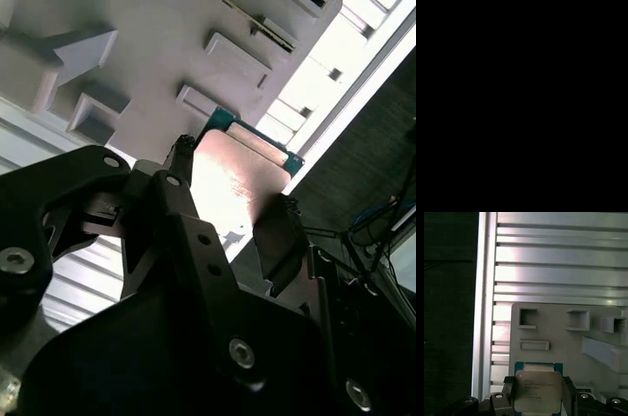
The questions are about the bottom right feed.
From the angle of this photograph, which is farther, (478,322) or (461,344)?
(461,344)

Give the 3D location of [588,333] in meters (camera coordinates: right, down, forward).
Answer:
(0.122, 0.038, 0.330)

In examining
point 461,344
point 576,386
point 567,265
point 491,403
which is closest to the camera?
point 491,403

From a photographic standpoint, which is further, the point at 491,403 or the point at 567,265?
the point at 567,265

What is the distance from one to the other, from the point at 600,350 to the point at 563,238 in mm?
231

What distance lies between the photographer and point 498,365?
0.335 metres

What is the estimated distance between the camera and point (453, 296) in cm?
116.2

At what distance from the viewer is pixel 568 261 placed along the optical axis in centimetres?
34.0

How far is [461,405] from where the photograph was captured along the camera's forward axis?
9.7cm

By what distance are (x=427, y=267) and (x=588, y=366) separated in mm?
1170

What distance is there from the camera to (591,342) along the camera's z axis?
28.9 cm

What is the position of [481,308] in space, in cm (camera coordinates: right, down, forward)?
(-8.9, -1.1, 33.6)

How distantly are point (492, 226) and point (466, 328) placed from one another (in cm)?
91.9

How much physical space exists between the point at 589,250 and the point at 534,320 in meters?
0.180

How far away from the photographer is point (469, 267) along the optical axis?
1169 millimetres

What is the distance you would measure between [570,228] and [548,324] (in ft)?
0.656

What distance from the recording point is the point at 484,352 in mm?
336

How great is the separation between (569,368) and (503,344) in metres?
0.139

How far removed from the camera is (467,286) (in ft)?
3.818

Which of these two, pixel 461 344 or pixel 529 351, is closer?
pixel 529 351

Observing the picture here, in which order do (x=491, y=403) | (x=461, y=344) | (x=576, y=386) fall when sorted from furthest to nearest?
(x=461, y=344) → (x=576, y=386) → (x=491, y=403)

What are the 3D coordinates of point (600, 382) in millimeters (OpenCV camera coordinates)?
(148, 135, 327)

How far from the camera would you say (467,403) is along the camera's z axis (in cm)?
9.9
